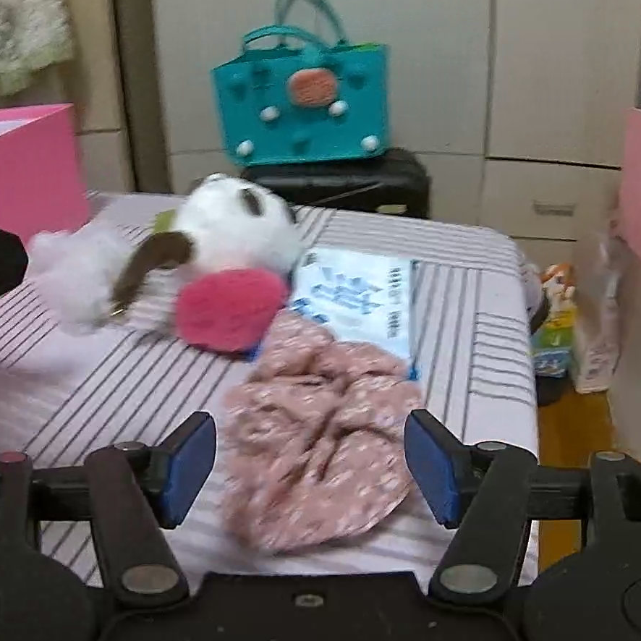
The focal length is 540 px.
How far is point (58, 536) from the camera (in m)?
0.182
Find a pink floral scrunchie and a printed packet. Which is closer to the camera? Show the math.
Pink floral scrunchie: pixel (324, 430), depth ≈ 20.1 cm
Printed packet: pixel (359, 299), depth ≈ 30.1 cm
Comparison: 20.1 < 30.1
Closer: pink floral scrunchie
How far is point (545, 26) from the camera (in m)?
0.901
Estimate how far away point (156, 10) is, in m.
0.960
